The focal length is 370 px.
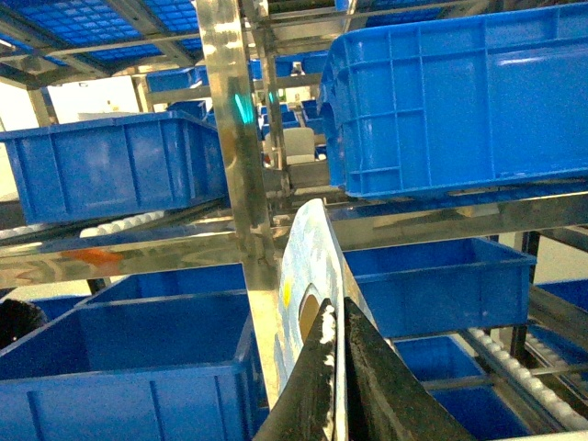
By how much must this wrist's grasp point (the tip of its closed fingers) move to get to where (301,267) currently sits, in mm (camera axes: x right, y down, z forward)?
(-9, -6, 49)

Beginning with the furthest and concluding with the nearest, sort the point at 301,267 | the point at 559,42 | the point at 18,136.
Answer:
1. the point at 18,136
2. the point at 559,42
3. the point at 301,267

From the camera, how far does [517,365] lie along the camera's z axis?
0.751m

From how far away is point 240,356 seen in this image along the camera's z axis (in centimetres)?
55.7

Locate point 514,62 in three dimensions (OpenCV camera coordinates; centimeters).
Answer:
(20.7, -16.2, 36.2)

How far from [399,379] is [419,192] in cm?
34.4

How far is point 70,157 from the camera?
0.675m

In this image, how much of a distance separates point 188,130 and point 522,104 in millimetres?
561

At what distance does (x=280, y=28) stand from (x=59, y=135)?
0.585 meters

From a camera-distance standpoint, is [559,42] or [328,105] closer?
[559,42]

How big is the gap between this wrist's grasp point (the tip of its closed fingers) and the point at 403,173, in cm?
30.7

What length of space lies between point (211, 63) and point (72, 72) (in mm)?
929

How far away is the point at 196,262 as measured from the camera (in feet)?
1.364

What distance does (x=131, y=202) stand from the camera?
69.3 centimetres

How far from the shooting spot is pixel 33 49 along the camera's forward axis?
2.750 ft

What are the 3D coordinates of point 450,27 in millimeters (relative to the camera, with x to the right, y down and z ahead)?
(141, -191, 352)

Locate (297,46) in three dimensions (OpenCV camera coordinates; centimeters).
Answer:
(-1.8, -50.3, 103.0)

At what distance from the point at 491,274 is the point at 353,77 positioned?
2.405 feet

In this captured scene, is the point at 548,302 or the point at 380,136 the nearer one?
the point at 380,136

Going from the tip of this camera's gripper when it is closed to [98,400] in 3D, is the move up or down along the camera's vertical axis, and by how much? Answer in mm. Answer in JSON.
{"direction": "down", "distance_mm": 243}

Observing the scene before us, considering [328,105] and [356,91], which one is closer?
[356,91]

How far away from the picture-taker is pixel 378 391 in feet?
0.221

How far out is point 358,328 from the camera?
3.23 inches

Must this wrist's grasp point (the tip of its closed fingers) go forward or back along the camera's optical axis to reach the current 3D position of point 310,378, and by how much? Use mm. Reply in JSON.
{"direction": "back", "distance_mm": 31}

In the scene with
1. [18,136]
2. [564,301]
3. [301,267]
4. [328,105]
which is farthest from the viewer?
[564,301]

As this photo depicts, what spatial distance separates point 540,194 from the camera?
40.8 centimetres

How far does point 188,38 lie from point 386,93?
2.055 ft
